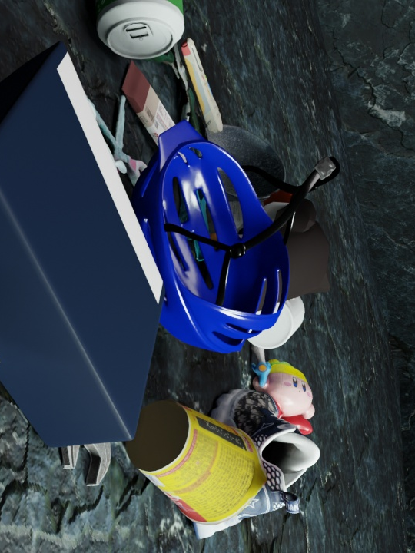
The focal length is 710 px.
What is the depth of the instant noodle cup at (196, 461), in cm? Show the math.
Opposite edges: (145, 406), (247, 505)
Physical size ≈ 13.3 cm
Size in the image = sqrt((247 - 145)^2 + (505 - 406)^2) = 142 px
Depth = focal length * physical size / size in the image = 710 * 13.3 / 142 = 66.5 cm
